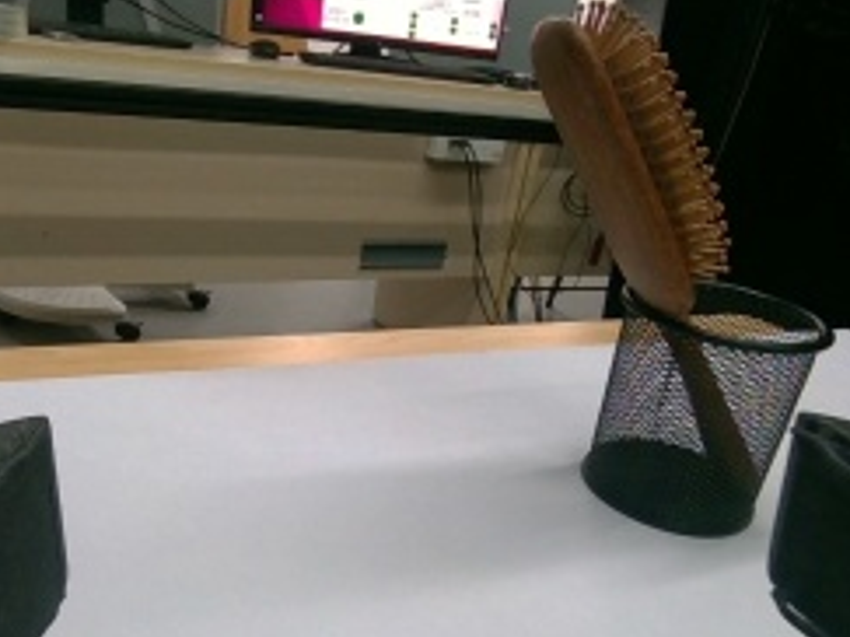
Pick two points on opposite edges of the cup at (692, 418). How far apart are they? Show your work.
True size ≈ 12.5 cm
Edge pixels: (656, 527), (736, 288)
Apparent size = √((736 − 656)² + (527 − 288)²) = 252 px
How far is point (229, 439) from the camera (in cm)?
37.9
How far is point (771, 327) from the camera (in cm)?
35.6
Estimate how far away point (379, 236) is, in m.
1.615
